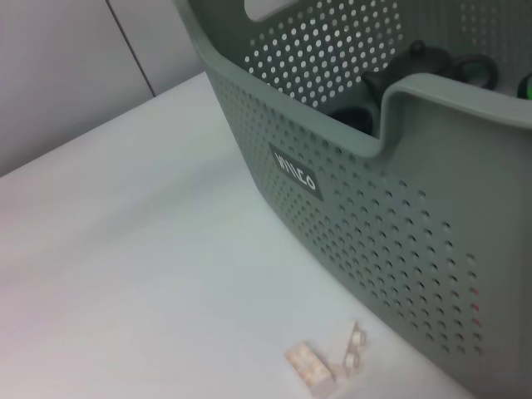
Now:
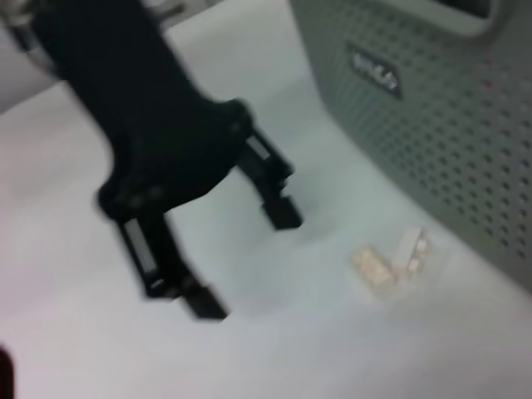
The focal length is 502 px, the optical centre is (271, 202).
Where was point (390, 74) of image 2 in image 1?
[308, 177]
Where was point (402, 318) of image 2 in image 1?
out of view
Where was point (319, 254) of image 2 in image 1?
[257, 352]
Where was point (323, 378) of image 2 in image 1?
out of view
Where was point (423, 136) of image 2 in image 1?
[345, 234]
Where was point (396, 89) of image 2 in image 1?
[315, 190]
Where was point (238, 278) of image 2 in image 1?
[174, 384]
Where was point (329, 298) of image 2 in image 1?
out of view
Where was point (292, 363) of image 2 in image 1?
out of view
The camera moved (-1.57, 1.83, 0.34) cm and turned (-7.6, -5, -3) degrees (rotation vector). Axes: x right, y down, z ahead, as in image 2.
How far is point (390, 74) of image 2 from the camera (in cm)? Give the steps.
Same point in image 1: (308, 177)
Lens distortion: small
Corrected for the turn = (308, 177) rotated by (7.6, 5, 3) degrees = (356, 112)
Shift in y = 112 - 74 = 38 px
Pixels from centre = 112 - 202 = -90 px
Depth = (focal length * move down - pixels from centre * move ahead) / shift = (502 * 1.83 - (-90) * 0.34) / 38 = (918.66 - (-30.6)) / 38 = 949.26 / 38 = 25.0 cm
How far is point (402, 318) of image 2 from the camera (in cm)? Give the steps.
Same point in image 1: out of view, so can't triangulate
Depth by eye ≈ 28.6 cm
